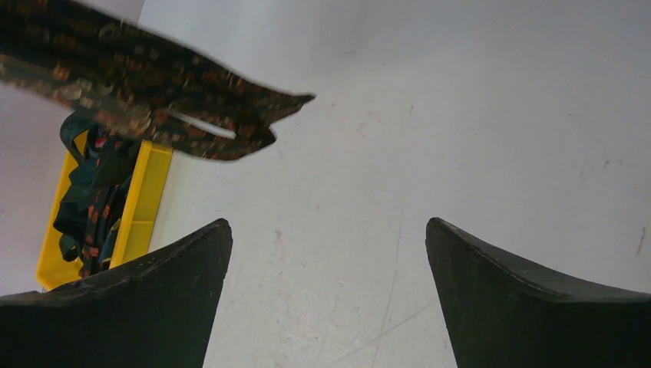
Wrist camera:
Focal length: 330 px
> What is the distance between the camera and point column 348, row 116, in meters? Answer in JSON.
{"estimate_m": 0.422}
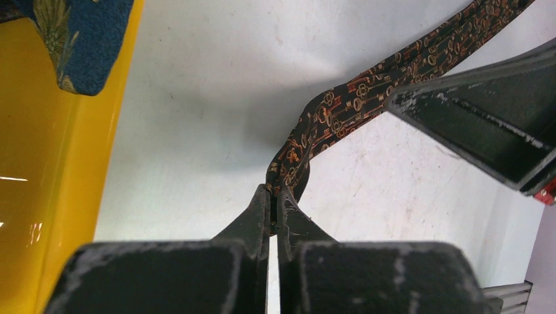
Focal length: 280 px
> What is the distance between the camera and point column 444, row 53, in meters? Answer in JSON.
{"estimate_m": 0.287}
